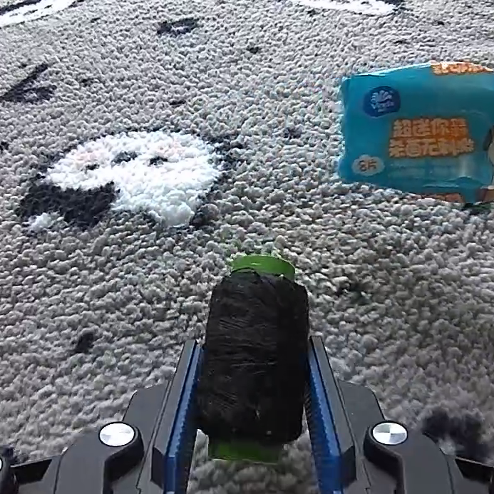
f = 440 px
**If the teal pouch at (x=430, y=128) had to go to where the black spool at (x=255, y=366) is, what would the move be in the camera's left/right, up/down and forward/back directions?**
Left by 6.3 cm, down by 7.0 cm, back by 4.5 cm

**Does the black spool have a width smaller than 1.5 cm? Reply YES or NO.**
NO

